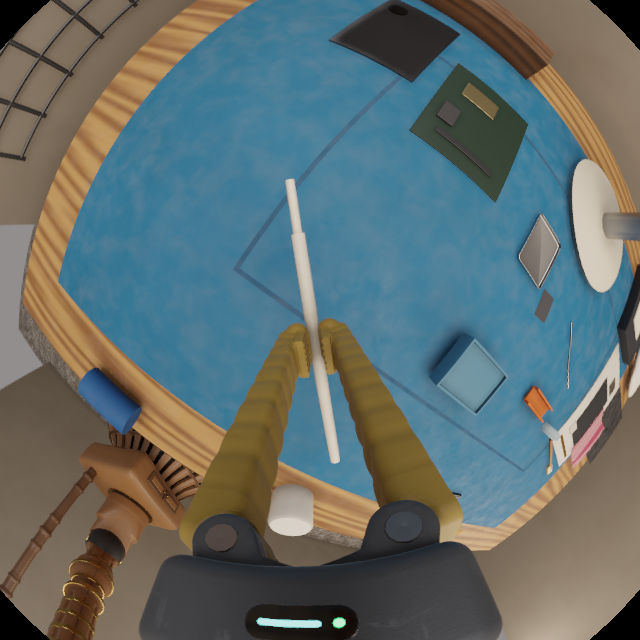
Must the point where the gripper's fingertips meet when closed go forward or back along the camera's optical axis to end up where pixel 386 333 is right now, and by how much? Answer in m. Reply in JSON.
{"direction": "forward", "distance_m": 0.168}

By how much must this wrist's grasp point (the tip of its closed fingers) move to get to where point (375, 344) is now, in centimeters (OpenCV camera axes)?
(9.5, 1.8, 17.2)

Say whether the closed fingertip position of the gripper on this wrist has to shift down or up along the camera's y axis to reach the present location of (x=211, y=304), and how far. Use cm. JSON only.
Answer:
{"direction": "up", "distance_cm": 4.7}

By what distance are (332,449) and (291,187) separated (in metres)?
0.277

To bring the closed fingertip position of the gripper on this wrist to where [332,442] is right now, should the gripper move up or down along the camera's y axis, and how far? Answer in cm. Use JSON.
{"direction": "down", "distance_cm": 11.7}

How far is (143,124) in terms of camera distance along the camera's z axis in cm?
29.3

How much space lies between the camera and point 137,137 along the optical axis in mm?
299

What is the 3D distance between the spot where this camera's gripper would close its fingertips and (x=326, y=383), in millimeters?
44

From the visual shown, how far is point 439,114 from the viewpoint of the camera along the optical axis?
29.8 cm

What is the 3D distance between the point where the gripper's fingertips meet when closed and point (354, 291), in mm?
174

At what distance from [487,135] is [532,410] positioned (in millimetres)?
617

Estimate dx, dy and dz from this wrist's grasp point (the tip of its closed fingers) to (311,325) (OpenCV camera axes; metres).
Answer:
(-0.003, -0.017, -0.006)

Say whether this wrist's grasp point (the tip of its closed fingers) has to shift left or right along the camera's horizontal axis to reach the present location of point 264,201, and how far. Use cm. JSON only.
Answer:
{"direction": "left", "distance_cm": 7.9}

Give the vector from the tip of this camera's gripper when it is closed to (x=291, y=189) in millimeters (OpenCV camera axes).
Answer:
(-20, -134, -37)

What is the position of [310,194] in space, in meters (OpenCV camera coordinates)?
(-0.014, -0.188, 0.345)

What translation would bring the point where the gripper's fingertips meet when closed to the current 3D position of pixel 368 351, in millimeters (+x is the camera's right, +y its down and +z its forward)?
(84, 30, 175)

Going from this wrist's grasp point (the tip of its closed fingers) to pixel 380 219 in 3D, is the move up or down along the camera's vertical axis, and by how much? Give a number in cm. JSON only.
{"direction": "up", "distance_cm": 17.5}

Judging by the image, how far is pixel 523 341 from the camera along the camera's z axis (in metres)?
0.412

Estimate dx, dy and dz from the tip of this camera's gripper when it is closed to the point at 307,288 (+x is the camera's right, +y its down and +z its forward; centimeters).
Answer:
(-0.6, -4.9, -1.5)
